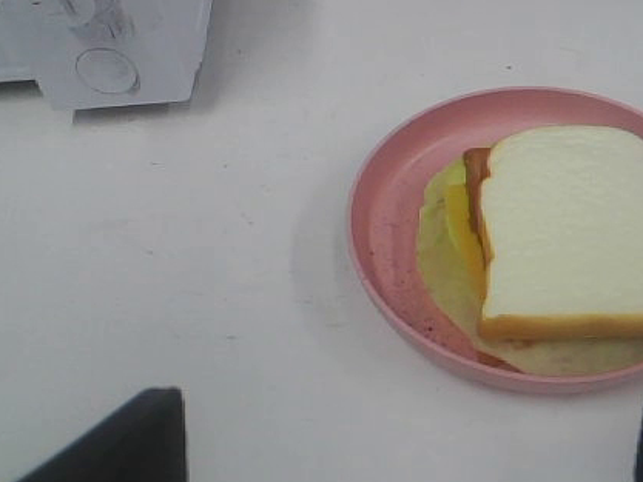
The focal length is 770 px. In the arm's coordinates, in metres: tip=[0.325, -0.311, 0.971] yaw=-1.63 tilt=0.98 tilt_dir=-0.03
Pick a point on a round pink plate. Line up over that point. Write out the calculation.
Round pink plate: pixel (380, 217)
Going straight down, the gripper lands: below the picture
Error right in the picture ~ -0.023 m
Error up in the picture ~ 0.231 m
Picture right, in the arm's axes = (cos(yaw), sin(yaw)) = (cos(-1.63), sin(-1.63)) = (-0.059, -0.998)
Picture up, in the arm's axes = (-sin(yaw), cos(yaw)) = (0.998, -0.059)
Move = error right * picture right + error up * picture up = -0.023 * (-0.059, -0.998) + 0.231 * (0.998, -0.059) = (0.232, 0.009) m
Target = tip + move = (0.325, -0.311) + (0.232, 0.009) = (0.557, -0.302) m
Distance to move = sqrt(0.232**2 + 0.009**2) = 0.232 m
Lined up to begin with (within 0.02 m)? 0.232 >= 0.02, so no
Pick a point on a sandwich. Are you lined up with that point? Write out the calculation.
Sandwich: pixel (583, 239)
Going straight down, the gripper lands: below the picture
Error right in the picture ~ 0.083 m
Error up in the picture ~ 0.178 m
Picture right, in the arm's axes = (cos(yaw), sin(yaw)) = (cos(-1.63), sin(-1.63)) = (-0.059, -0.998)
Picture up, in the arm's axes = (-sin(yaw), cos(yaw)) = (0.998, -0.059)
Move = error right * picture right + error up * picture up = 0.083 * (-0.059, -0.998) + 0.178 * (0.998, -0.059) = (0.173, -0.093) m
Target = tip + move = (0.325, -0.311) + (0.173, -0.093) = (0.498, -0.404) m
Distance to move = sqrt(0.173**2 + (-0.093)**2) = 0.196 m
Lined up (within 0.02 m)? 0.196 >= 0.02, so no
